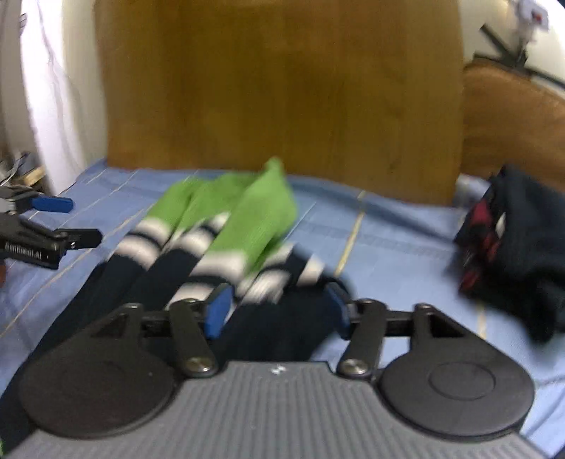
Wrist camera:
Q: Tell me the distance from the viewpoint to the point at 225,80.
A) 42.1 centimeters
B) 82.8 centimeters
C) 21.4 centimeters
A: A
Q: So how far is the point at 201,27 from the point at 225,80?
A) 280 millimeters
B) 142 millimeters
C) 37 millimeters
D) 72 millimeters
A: B
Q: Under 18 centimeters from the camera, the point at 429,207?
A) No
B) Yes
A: A
